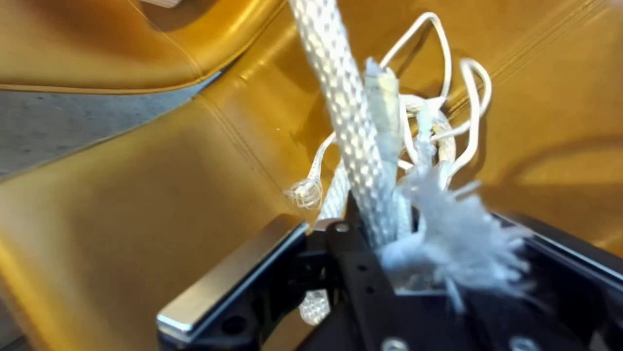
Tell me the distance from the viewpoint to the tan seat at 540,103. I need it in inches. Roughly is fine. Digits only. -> 14
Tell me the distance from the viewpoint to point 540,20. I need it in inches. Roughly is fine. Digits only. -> 14
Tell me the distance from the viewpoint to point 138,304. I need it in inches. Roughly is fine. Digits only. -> 10
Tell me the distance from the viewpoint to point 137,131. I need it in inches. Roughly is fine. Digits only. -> 13
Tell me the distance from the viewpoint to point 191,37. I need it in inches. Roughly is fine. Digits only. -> 16
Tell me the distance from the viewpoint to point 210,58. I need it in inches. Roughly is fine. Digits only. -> 16
